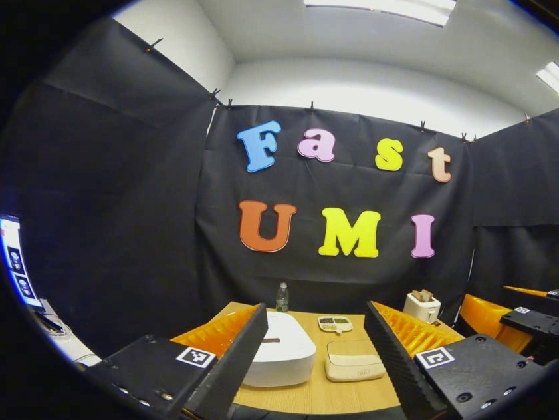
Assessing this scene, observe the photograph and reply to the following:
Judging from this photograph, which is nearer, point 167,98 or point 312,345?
point 312,345

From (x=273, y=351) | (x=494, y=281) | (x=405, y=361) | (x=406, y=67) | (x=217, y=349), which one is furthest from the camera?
(x=406, y=67)

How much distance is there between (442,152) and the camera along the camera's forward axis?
94.2 cm

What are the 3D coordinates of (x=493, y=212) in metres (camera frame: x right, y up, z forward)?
(1.195, -0.012, 0.742)

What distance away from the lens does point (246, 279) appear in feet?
3.475

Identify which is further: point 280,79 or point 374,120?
point 280,79

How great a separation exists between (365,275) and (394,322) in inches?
40.51

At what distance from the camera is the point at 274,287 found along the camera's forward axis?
104.2cm

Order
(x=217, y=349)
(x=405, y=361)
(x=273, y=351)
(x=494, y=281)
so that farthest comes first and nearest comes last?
(x=494, y=281), (x=273, y=351), (x=217, y=349), (x=405, y=361)

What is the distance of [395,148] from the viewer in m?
1.052

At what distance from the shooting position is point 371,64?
1330 millimetres

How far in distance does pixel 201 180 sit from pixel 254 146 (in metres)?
0.367

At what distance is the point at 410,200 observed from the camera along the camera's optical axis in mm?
986

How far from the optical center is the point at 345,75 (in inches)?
54.43

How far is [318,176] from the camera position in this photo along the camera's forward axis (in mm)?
1112

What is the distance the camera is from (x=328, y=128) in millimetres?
1146

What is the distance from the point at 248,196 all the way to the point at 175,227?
42.5cm

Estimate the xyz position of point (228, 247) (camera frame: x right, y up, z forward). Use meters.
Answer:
(-0.277, -0.219, 1.089)

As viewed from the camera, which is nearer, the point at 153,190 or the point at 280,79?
the point at 153,190

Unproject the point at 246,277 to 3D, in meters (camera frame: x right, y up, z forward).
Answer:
(-0.184, -0.399, 1.061)

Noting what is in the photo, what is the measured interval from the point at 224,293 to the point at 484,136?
6.396 feet

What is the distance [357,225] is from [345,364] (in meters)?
0.775

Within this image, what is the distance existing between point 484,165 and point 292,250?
4.274 ft
